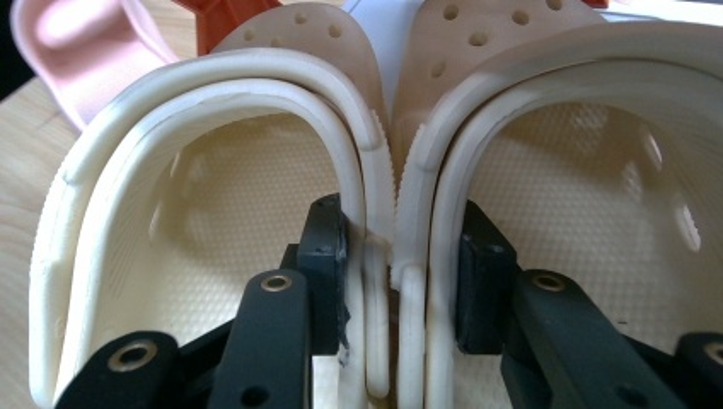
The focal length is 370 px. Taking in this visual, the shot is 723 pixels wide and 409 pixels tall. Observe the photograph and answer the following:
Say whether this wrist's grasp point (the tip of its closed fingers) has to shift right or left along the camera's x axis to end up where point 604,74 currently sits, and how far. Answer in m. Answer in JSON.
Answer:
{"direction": "right", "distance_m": 0.041}

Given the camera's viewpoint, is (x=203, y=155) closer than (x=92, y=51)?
Yes

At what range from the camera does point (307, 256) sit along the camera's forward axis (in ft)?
0.249

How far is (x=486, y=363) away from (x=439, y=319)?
0.037 m

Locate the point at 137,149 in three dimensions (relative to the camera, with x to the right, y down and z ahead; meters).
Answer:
(-0.061, -0.015, 0.101)

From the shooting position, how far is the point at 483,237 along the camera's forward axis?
0.078m

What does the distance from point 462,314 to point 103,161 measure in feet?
0.336

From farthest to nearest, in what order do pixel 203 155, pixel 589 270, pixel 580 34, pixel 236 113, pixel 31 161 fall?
1. pixel 31 161
2. pixel 203 155
3. pixel 589 270
4. pixel 236 113
5. pixel 580 34

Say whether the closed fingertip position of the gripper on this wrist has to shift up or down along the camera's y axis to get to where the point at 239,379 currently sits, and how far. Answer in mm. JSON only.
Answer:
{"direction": "down", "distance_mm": 17}

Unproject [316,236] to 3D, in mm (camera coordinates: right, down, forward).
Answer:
(-10, 7, 82)

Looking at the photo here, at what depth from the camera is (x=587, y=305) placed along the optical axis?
0.063 metres

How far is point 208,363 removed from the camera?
0.065 meters

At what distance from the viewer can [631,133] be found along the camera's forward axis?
0.124m

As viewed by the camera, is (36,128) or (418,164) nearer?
(418,164)

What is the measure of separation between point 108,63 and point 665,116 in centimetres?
35.2

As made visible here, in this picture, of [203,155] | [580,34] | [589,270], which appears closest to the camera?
[580,34]

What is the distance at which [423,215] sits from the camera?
0.264 ft

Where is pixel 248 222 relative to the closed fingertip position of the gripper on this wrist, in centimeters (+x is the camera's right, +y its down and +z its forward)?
(-5.7, 0.1, 4.7)

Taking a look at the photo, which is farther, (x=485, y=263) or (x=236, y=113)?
(x=236, y=113)

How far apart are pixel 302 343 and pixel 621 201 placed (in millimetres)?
134

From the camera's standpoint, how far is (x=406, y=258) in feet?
0.271

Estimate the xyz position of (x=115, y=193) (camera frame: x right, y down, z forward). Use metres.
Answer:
(-0.070, -0.003, 0.106)

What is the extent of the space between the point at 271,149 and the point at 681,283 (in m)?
0.162

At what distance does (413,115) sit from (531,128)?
52 millimetres

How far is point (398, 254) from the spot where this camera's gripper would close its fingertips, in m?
0.030

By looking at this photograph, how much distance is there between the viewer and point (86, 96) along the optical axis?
27.2 centimetres

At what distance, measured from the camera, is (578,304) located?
64 millimetres
